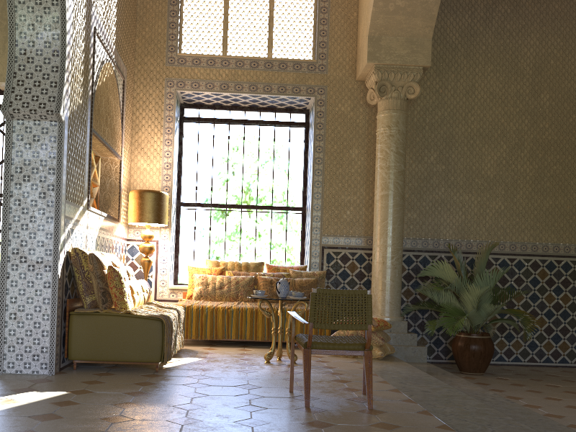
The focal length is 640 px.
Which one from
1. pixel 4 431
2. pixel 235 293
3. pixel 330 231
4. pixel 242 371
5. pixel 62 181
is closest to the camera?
pixel 4 431

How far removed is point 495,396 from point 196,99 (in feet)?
28.1

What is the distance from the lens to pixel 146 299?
9.86 metres

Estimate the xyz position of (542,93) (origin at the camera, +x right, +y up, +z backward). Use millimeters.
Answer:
(5252, 2500, -13640)

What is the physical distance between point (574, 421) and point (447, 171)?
6436 millimetres

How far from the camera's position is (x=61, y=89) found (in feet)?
25.5

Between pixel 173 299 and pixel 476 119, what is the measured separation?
284 inches

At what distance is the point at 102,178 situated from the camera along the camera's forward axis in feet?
36.9

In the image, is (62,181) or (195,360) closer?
(62,181)

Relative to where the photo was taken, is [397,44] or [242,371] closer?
[242,371]

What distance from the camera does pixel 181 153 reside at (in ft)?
45.5

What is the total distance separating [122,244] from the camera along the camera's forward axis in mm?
12048

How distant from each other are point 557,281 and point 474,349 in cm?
309

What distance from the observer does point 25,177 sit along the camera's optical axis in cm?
772

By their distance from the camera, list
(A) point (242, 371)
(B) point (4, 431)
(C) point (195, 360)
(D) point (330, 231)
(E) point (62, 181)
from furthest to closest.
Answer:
1. (D) point (330, 231)
2. (C) point (195, 360)
3. (A) point (242, 371)
4. (E) point (62, 181)
5. (B) point (4, 431)

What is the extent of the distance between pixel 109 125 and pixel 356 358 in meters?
5.62

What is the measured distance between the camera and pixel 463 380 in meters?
9.68

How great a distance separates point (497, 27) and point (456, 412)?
9712 millimetres

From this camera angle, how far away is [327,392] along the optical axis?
7153 millimetres

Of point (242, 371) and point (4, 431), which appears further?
point (242, 371)

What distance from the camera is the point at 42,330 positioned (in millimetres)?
7569

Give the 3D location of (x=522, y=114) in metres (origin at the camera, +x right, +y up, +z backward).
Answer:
(4.82, 2.06, -13.55)

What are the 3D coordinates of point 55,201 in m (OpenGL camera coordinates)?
(-2.83, 0.17, -7.71)
